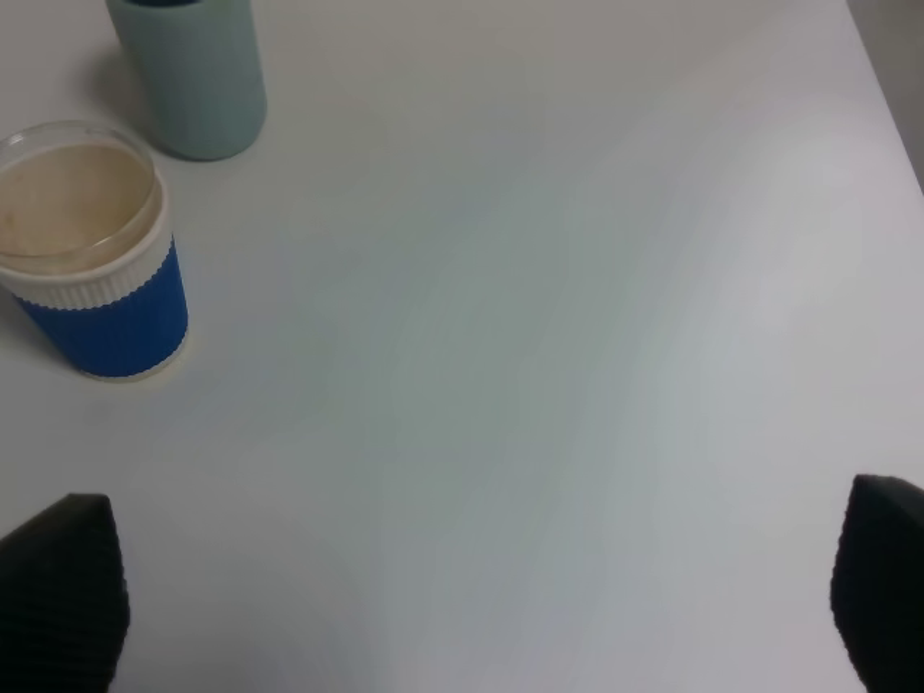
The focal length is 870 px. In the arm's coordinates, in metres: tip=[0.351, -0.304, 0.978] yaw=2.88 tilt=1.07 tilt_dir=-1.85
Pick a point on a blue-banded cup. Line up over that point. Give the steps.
Blue-banded cup: at (94, 251)
Going straight down, the gripper lands: below the image
Offset right in the image ≈ -0.130 m
Offset up in the image ≈ 0.173 m
Image right, in the arm's axes = (cos(yaw), sin(yaw)) = (cos(2.88), sin(2.88)) = (-0.966, 0.259)
Image up, in the arm's axes = (-sin(yaw), cos(yaw)) = (-0.259, -0.966)
Move = offset right × image right + offset up × image up = -0.130 × (-0.966, 0.259) + 0.173 × (-0.259, -0.966) = (0.081, -0.201) m
Target = tip + move = (0.351, -0.304) + (0.081, -0.201) = (0.432, -0.505) m
Length of the move = √(0.081² + (-0.201)²) = 0.217 m
Lined up before the move (within 0.02 m)? 0.217 ≥ 0.02, so no
